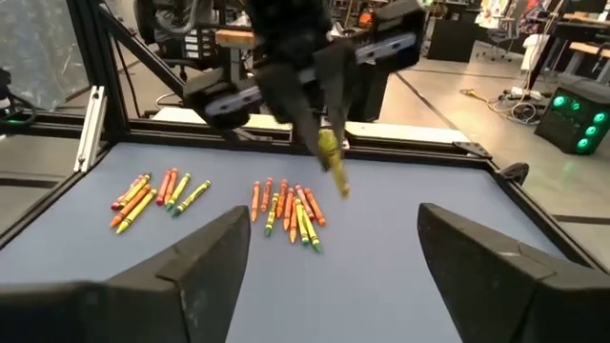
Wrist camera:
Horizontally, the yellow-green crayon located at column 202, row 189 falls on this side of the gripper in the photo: left
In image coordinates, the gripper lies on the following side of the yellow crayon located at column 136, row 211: right.
